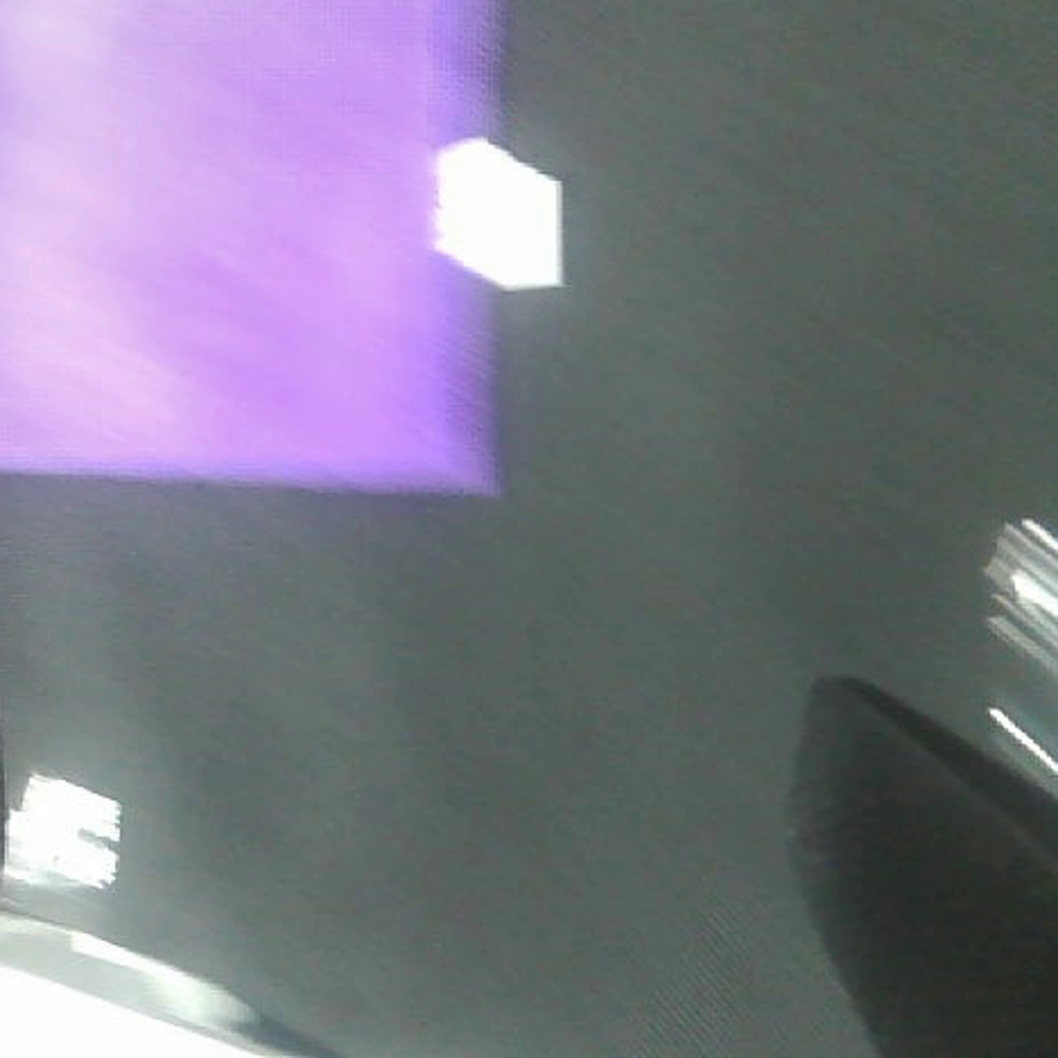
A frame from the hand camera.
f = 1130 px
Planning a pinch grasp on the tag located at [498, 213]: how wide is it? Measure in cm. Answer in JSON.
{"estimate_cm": 3.3}
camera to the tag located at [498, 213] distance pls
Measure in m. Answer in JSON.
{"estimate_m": 0.279}
